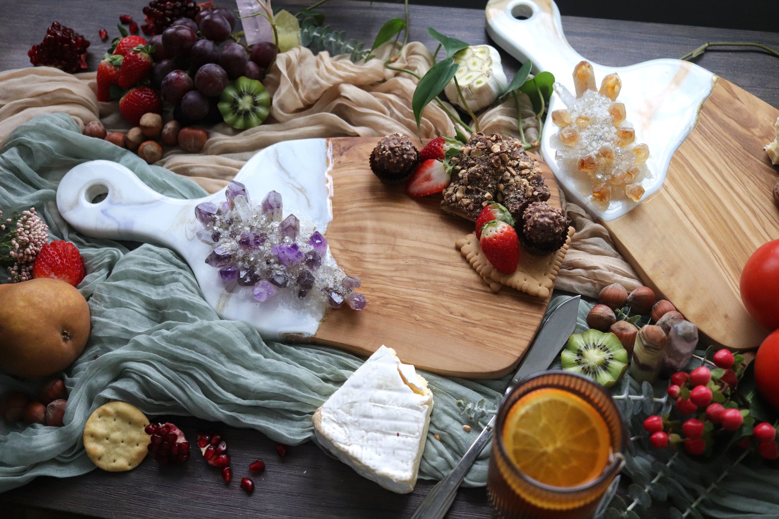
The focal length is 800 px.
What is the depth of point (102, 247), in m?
0.648
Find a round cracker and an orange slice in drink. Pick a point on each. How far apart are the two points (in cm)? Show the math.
Round cracker: pixel (117, 437), depth: about 55.7 cm
Orange slice in drink: pixel (556, 438), depth: about 47.2 cm
Difference in the image plane: about 28.8 cm
Depth difference = 55.7 - 47.2 = 8.5 cm
Distance = sqrt(difference in the image plane^2 + depth difference^2) = sqrt(28.8^2 + 8.5^2) = 30.0 cm
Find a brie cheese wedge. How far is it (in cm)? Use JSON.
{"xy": [379, 422], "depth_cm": 53.8}
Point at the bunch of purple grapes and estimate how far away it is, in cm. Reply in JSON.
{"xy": [203, 64], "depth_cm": 70.3}
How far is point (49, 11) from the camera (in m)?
0.801
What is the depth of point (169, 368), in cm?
57.6
